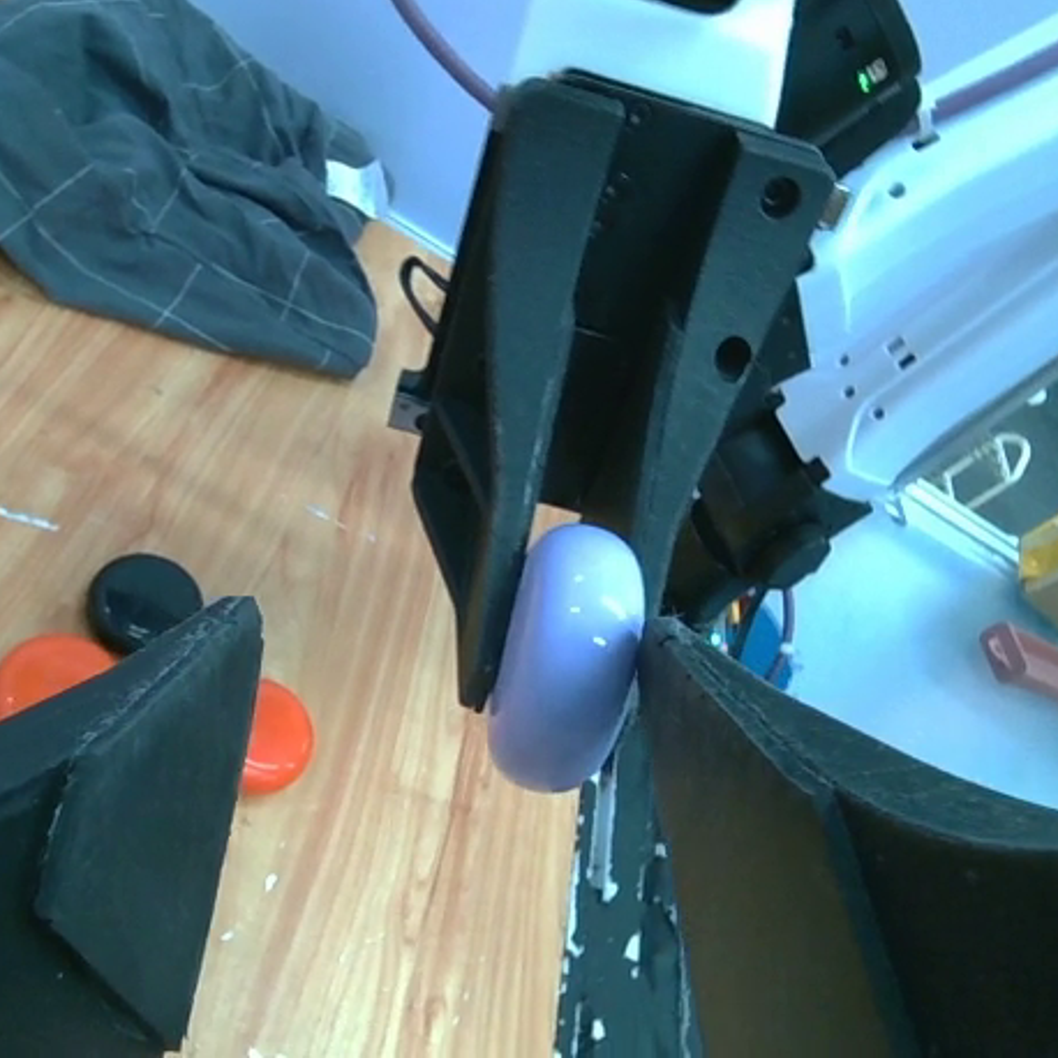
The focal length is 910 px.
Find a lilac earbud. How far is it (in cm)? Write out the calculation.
Location: (557, 701)
Endpoints: (536, 788), (601, 530)
Apparent size = √((601 - 536)² + (788 - 530)²) = 266 px
Real size ≈ 4.6 cm
Depth = focal length · real size / apparent size = 910 · 4.6 / 266 = 15.7 cm
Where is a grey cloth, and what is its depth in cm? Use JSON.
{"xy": [40, 139], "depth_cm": 44.8}
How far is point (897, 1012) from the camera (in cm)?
6.5
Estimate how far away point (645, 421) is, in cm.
18.6
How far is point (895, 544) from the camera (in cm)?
78.2
